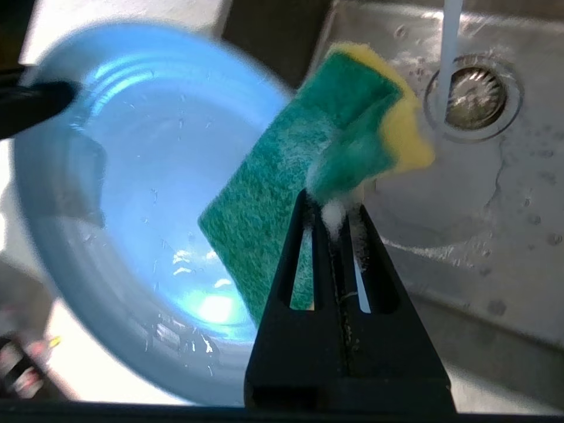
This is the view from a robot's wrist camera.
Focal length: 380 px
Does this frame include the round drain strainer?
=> yes
